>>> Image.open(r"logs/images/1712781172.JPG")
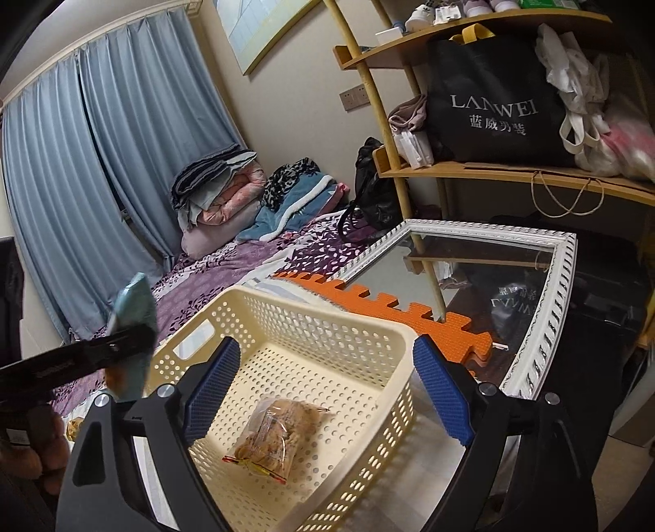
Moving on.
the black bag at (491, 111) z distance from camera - 12.6 in
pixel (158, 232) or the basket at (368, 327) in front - The basket at (368, 327)
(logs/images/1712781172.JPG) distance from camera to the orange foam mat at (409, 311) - 12.8 in
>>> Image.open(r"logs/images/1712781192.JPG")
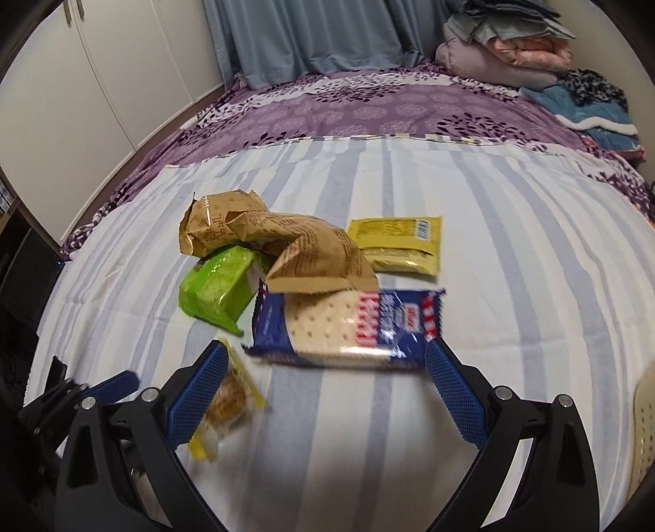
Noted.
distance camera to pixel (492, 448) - 1.7 in
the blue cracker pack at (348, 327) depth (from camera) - 5.4 in
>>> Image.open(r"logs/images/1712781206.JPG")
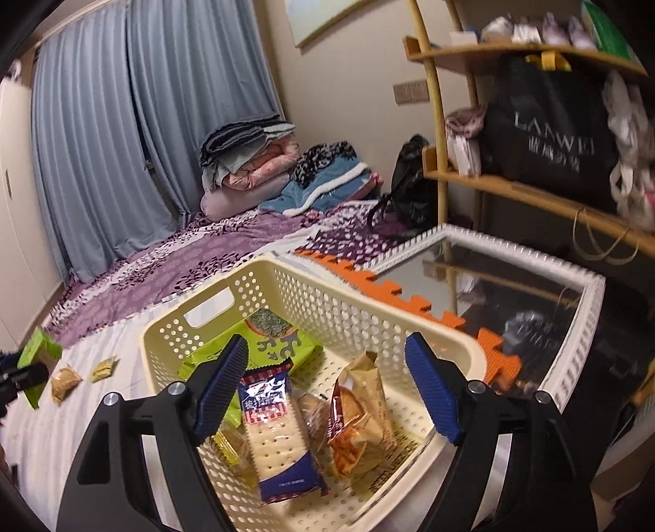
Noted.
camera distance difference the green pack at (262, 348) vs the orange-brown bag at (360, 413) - 3.5 in
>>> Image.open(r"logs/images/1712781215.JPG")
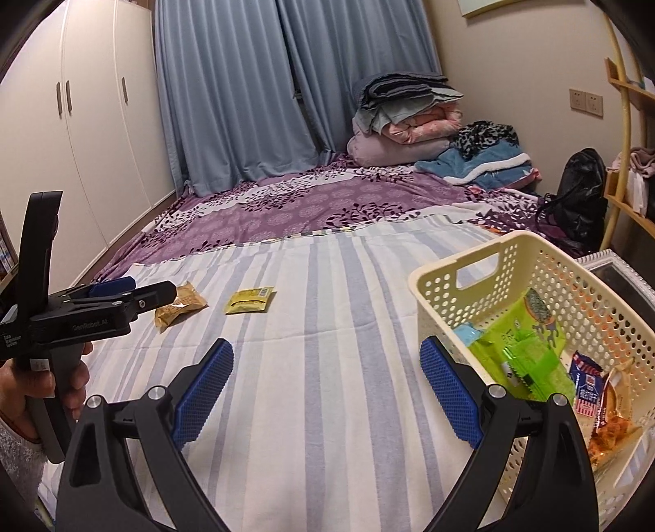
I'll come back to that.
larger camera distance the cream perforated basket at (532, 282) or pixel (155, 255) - Pixel (155, 255)
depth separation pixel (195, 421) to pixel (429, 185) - 34.4 in
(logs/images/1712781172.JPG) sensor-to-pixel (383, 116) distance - 20.6 in
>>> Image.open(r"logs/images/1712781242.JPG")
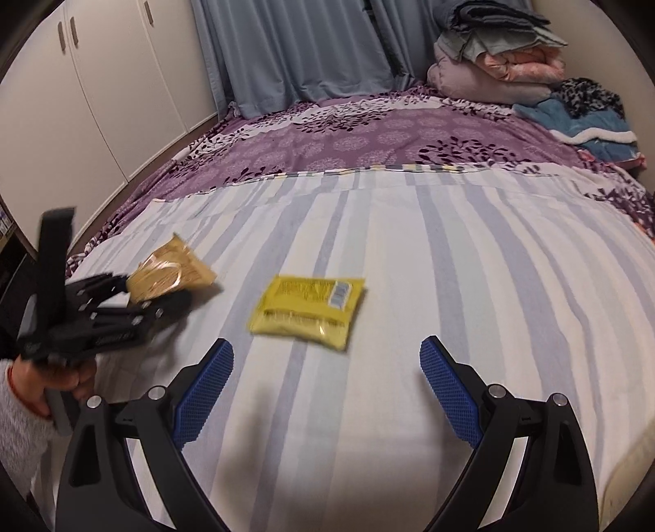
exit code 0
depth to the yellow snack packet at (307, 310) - 6.6 in
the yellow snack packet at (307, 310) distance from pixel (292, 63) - 52.9 in
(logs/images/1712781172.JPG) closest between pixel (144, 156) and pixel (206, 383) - Pixel (206, 383)
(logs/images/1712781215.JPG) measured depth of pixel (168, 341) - 13.5 in
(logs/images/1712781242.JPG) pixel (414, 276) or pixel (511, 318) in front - Pixel (511, 318)
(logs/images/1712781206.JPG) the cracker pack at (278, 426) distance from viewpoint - 6.3 in
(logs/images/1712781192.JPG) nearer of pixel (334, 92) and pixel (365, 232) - Pixel (365, 232)
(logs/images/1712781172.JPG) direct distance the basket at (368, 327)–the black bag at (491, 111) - 17.8 in
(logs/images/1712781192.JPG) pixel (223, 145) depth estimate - 25.1 in
